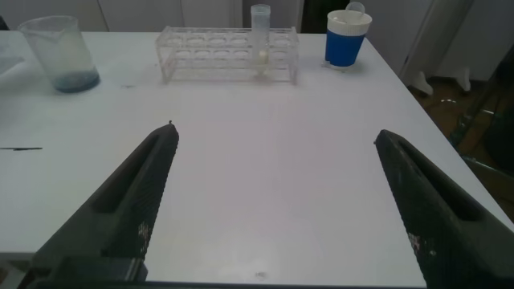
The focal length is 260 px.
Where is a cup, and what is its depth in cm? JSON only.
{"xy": [348, 23], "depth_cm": 44.3}
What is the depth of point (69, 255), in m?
0.064
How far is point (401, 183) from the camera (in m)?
0.099
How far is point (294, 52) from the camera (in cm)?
44.7
